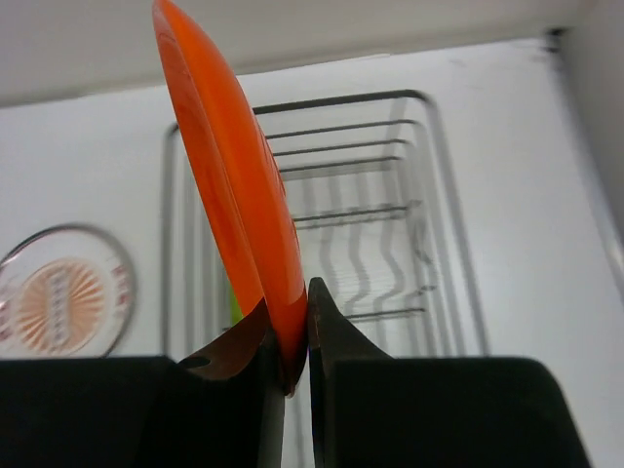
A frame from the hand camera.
pixel [279, 94] distance to camera - 49.2 centimetres
camera-to-pixel [557, 252] distance - 41.0 centimetres
depth gap pixel [279, 68] vs pixel [494, 321] - 11.6 centimetres
camera range to pixel [104, 101] - 51.1 centimetres
more remote of pixel [52, 248] and pixel [553, 339] - pixel [52, 248]
